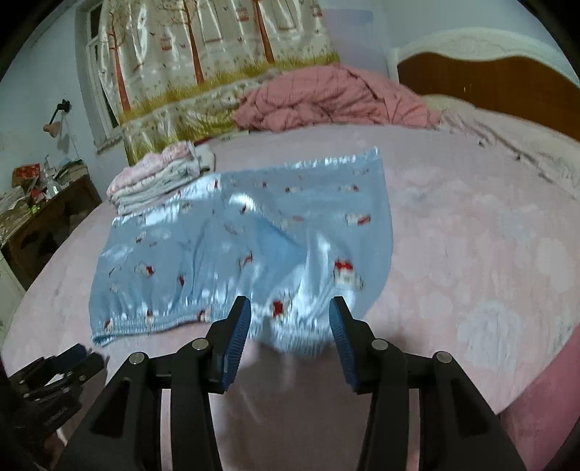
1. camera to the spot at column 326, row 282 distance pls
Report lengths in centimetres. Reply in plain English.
Close to 16.8 centimetres.
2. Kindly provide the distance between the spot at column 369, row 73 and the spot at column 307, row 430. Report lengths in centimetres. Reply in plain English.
That's roughly 119.3 centimetres.
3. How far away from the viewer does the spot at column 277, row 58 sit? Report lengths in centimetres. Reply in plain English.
Maybe 99.4 centimetres.
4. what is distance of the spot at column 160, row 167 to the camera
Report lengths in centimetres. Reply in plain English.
The spot at column 160, row 167 sits about 51.6 centimetres away.
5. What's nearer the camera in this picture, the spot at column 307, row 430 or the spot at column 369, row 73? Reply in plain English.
The spot at column 307, row 430, by the look of it.
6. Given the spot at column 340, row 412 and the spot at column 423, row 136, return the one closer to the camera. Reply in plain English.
That would be the spot at column 340, row 412.
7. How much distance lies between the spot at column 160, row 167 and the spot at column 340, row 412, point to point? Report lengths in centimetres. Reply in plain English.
Best guess: 65.0 centimetres.
